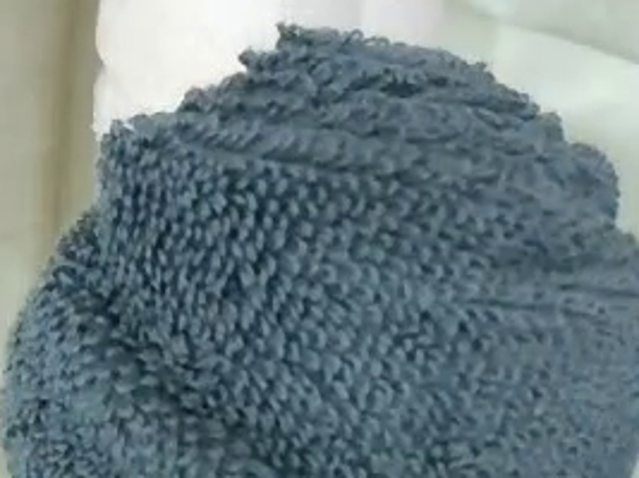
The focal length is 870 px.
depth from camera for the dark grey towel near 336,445 It's about 3.1 in away.
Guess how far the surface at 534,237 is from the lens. Roughly 3.3 in.
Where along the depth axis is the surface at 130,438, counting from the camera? I'd estimate 3.1 in.
